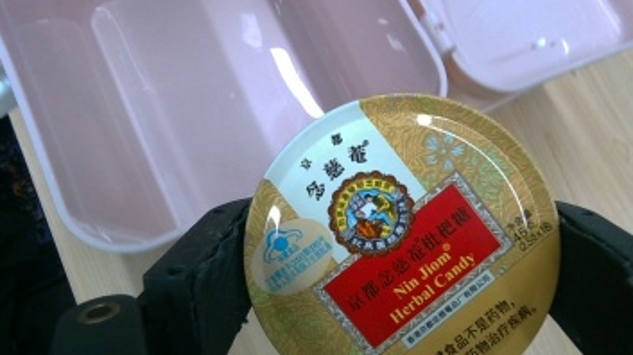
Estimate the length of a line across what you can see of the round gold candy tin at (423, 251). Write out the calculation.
True size ≈ 6.4 cm
Opposite edges: (246, 251), (558, 251)
Size in the image = 558 - 246 = 312 px
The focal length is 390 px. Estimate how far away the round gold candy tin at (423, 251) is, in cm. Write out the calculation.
Distance from the camera = focal length * true size / size in the image = 390 * 6.4 / 312 = 8.0 cm
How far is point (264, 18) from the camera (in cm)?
30.0
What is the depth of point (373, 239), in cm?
7.8
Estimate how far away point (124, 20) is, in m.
0.282
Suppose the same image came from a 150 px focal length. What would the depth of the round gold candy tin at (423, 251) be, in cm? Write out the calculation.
Distance from the camera = focal length * true size / size in the image = 150 * 6.4 / 312 = 3.1 cm
